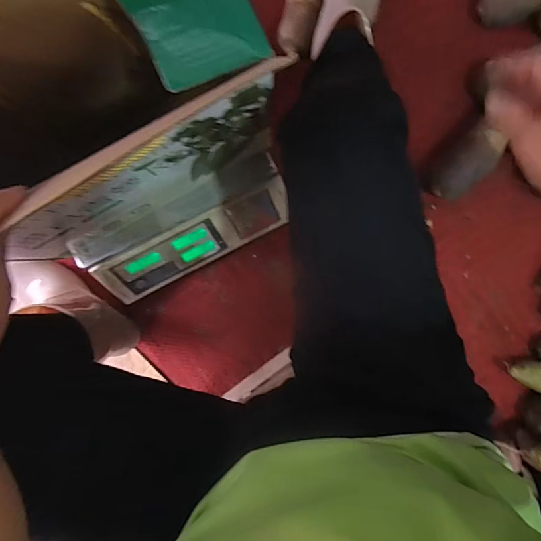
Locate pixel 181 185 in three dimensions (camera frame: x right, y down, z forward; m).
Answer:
(-0.129, -0.124, 0.584)

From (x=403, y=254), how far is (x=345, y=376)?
0.156 m

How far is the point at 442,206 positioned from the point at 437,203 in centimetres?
1.1

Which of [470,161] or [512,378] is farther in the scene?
[512,378]

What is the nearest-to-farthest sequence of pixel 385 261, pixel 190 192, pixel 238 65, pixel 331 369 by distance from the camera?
pixel 238 65 → pixel 385 261 → pixel 331 369 → pixel 190 192

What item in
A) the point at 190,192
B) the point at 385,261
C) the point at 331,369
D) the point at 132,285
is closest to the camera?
the point at 385,261

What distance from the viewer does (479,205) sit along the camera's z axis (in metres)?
0.698

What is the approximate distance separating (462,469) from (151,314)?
1.849ft

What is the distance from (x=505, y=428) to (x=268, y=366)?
0.459 metres

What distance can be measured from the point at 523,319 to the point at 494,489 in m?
0.521

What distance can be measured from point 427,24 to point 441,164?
0.284m

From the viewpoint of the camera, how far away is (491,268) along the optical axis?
71.5 cm

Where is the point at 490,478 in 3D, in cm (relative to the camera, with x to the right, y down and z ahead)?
(17.4, 16.4, 29.7)

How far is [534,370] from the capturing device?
673 millimetres

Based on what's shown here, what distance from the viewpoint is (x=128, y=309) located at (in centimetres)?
70.6

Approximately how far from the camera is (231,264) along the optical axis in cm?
70.7

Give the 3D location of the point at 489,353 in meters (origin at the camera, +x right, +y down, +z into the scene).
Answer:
(0.424, 0.160, 0.725)

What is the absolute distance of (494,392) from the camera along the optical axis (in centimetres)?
71.7

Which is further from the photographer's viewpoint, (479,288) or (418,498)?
(479,288)

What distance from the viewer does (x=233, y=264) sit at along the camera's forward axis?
0.707 meters

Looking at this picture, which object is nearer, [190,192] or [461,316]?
[190,192]

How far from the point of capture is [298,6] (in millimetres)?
633

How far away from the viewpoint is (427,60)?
73.3 cm
